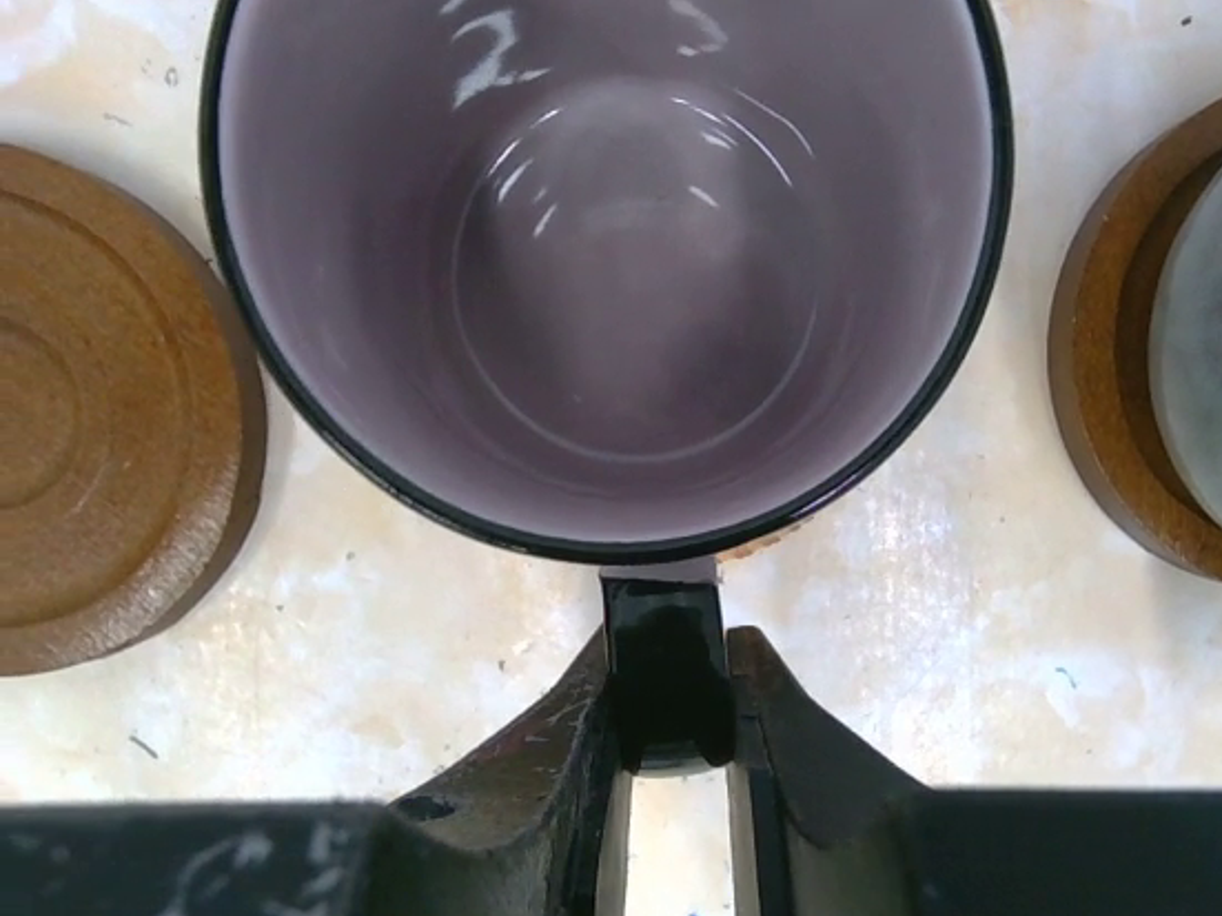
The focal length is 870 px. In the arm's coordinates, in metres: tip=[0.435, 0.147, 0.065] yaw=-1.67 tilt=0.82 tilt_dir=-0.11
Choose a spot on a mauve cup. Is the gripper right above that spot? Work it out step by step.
Mauve cup: at (617, 265)
Going straight down, the gripper lands at: (687, 644)
Offset right in the picture: about -0.014 m
Offset up in the picture: about 0.070 m
Picture right, in the arm's axes = (cos(yaw), sin(yaw)) = (cos(-1.67), sin(-1.67)) = (-0.099, -0.995)
Picture up, in the arm's axes = (-sin(yaw), cos(yaw)) = (0.995, -0.099)
Move = offset right * picture right + offset up * picture up = -0.014 * (-0.099, -0.995) + 0.070 * (0.995, -0.099) = (0.071, 0.007) m
Target = tip + move = (0.435, 0.147) + (0.071, 0.007) = (0.506, 0.154) m
Length of the move = sqrt(0.071^2 + 0.007^2) = 0.071 m
Lined up (within 0.02 m)? 0.071 >= 0.02, so no
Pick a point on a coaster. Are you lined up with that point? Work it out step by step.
Coaster: at (129, 380)
Going straight down, the gripper lands at: (687, 644)
Offset right in the picture: about -0.115 m
Offset up in the picture: about 0.049 m
Picture right, in the arm's axes = (cos(yaw), sin(yaw)) = (cos(-1.67), sin(-1.67)) = (-0.099, -0.995)
Picture up, in the arm's axes = (-sin(yaw), cos(yaw)) = (0.995, -0.099)
Move = offset right * picture right + offset up * picture up = -0.115 * (-0.099, -0.995) + 0.049 * (0.995, -0.099) = (0.060, 0.110) m
Target = tip + move = (0.435, 0.147) + (0.060, 0.110) = (0.495, 0.257) m
Length of the move = sqrt(0.060^2 + 0.110^2) = 0.125 m
Lined up (within 0.02 m)? 0.125 >= 0.02, so no
